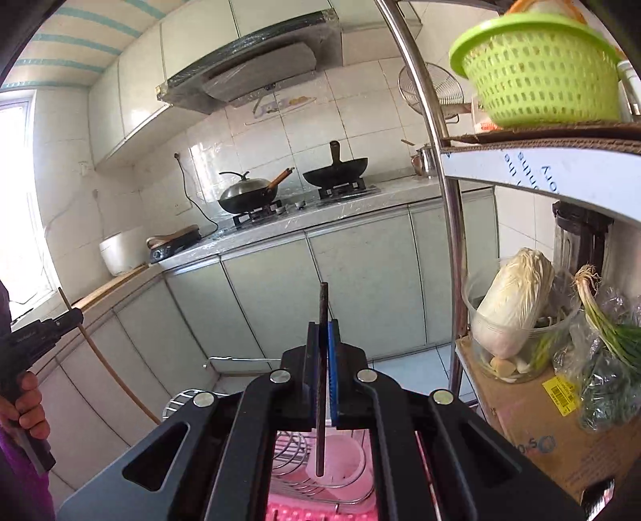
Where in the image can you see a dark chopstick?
(322, 313)

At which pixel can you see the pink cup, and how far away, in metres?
(341, 465), 0.189 metres

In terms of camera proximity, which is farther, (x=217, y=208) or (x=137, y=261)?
(x=217, y=208)

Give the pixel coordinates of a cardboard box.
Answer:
(537, 417)

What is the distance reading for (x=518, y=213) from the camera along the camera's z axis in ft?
2.15

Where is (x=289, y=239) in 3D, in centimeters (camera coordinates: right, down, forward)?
(-12.5, -9.5, 94.9)

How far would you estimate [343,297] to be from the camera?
1018mm

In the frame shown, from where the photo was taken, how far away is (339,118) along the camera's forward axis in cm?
125.3

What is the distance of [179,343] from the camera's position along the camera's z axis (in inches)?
42.69

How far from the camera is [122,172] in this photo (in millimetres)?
1347

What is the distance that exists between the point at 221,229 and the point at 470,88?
1.46 metres

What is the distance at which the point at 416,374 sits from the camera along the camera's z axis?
3.298 ft

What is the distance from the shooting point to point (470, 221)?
836 mm

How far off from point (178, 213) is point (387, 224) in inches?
57.82

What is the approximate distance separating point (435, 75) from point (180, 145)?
5.445 feet

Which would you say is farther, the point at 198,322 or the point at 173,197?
the point at 173,197

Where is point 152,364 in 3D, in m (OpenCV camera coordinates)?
(-0.768, 0.455, 0.864)

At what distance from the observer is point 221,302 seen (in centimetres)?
109.4

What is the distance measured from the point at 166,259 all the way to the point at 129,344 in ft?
1.51

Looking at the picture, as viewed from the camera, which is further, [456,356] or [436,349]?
[436,349]
